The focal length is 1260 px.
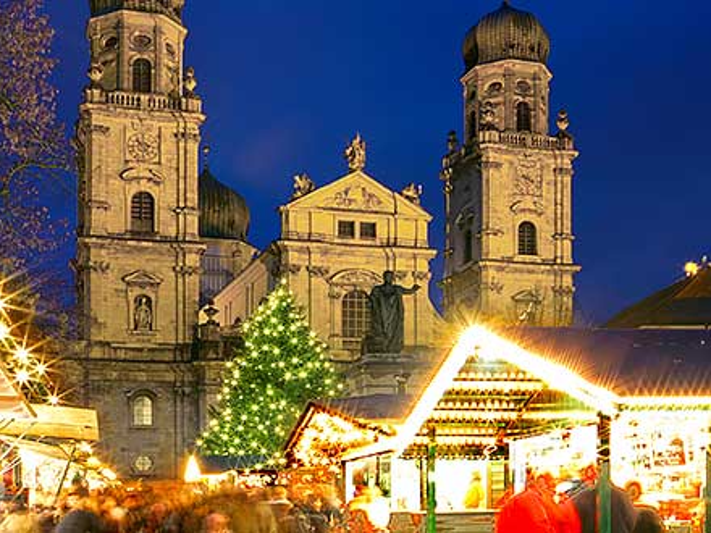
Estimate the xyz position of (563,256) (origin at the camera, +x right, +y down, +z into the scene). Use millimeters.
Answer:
(11168, -565, 67946)

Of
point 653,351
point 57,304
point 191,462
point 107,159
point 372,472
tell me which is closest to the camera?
point 653,351

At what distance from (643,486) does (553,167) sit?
58.5 meters

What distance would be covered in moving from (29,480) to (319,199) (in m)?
41.6

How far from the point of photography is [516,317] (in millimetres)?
66602

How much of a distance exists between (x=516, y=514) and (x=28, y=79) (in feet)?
33.6

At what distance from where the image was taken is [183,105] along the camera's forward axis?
6300 centimetres

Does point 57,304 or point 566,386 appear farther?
point 57,304

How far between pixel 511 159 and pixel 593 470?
58280 millimetres

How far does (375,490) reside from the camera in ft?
51.5

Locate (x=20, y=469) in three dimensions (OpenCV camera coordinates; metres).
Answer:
(-6.37, 3.86, 23.90)

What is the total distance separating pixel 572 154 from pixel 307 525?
57200mm

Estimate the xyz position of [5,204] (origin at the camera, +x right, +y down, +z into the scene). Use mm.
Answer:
(-5497, -978, 19750)

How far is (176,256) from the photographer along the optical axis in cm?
6215

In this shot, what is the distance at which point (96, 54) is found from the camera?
207 feet

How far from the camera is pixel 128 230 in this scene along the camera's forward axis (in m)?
61.7

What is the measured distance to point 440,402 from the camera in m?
15.1

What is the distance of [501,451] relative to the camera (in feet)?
56.5

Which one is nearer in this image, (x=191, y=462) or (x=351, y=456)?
(x=351, y=456)

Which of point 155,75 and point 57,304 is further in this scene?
point 155,75

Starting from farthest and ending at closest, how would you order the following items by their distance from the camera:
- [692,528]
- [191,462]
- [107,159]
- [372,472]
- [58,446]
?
[107,159] > [191,462] > [372,472] > [58,446] > [692,528]

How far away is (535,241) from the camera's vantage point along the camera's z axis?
223 feet

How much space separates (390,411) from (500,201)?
50635 mm
